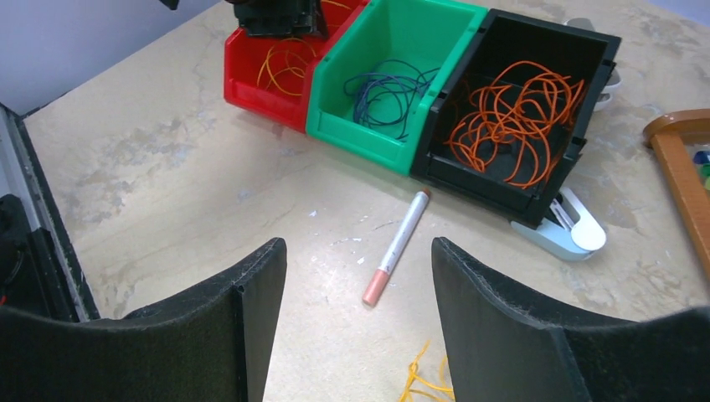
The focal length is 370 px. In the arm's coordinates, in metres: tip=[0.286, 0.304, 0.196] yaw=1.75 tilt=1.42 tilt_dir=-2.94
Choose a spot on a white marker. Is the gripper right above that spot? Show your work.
White marker: at (373, 292)
Where the gripper would land: (392, 331)
Error right in the image ≈ -0.014 m
Error up in the image ≈ 0.032 m
Image right, in the arm's axes = (cos(yaw), sin(yaw)) = (cos(1.75), sin(1.75)) = (-0.178, 0.984)
Image up, in the arm's axes = (-sin(yaw), cos(yaw)) = (-0.984, -0.178)
Move = error right · image right + error up · image up = -0.014 · (-0.178, 0.984) + 0.032 · (-0.984, -0.178) = (-0.029, -0.019) m
Goal = tip + move = (0.286, 0.304) + (-0.029, -0.019) = (0.257, 0.285) m
Distance to move = √((-0.029)² + (-0.019)²) = 0.035 m
Lined up (within 0.02 m)? 0.035 ≥ 0.02, so no
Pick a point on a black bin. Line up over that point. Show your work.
Black bin: at (516, 38)
Where the gripper would land: (392, 331)
Error right in the image ≈ 0.141 m
Error up in the image ≈ 0.260 m
Image right, in the arm's axes = (cos(yaw), sin(yaw)) = (cos(1.75), sin(1.75)) = (-0.178, 0.984)
Image up, in the arm's axes = (-sin(yaw), cos(yaw)) = (-0.984, -0.178)
Move = error right · image right + error up · image up = 0.141 · (-0.178, 0.984) + 0.260 · (-0.984, -0.178) = (-0.281, 0.092) m
Goal = tip + move = (0.286, 0.304) + (-0.281, 0.092) = (0.005, 0.396) m
Distance to move = √((-0.281)² + 0.092²) = 0.296 m
Already lined up (within 0.02 m)? 0.296 ≥ 0.02, so no
